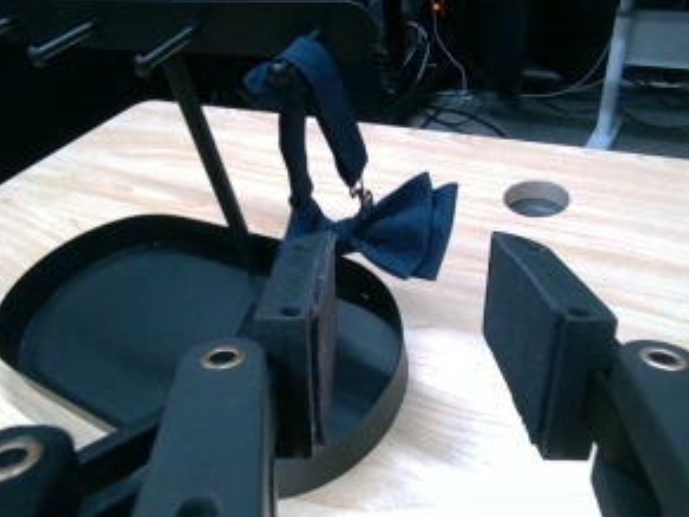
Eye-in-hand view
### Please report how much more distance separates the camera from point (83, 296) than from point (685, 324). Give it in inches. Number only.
4.6

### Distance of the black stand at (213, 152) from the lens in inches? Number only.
12.2

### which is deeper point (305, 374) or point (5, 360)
point (5, 360)

